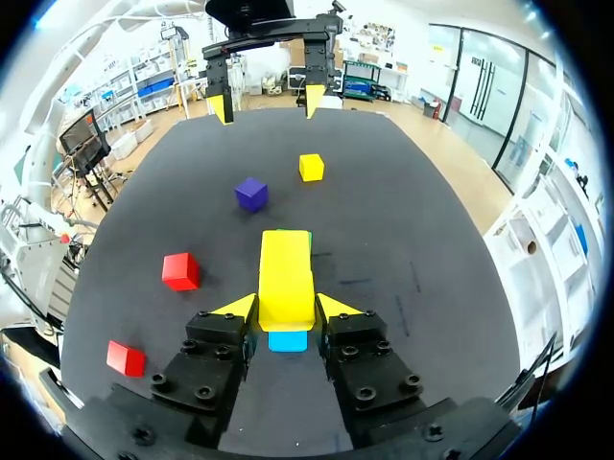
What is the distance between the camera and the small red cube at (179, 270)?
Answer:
6.9 inches
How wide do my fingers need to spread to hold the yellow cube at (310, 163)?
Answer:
1.4 inches
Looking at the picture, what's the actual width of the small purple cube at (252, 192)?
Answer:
1.6 inches
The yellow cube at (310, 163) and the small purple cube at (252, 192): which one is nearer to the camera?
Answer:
the small purple cube
